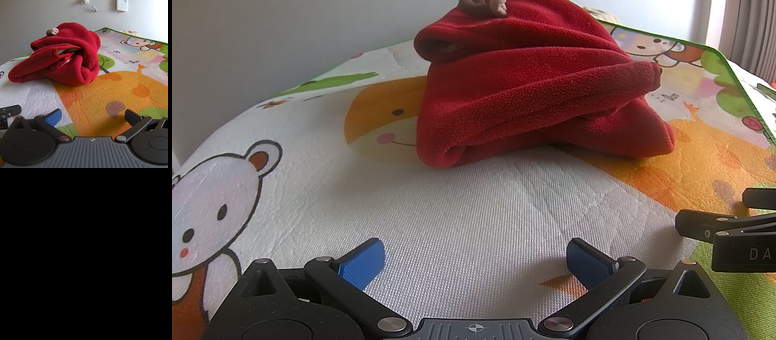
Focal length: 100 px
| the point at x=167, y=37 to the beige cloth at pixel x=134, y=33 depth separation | 13 cm |
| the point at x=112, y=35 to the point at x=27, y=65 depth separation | 45 cm |
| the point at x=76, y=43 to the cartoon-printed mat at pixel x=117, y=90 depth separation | 3 cm |
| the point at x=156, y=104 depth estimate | 16 cm |
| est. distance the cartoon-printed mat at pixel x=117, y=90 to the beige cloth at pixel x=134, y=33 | 87 cm |
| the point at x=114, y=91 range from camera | 20 cm |
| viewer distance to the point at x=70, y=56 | 23 cm |
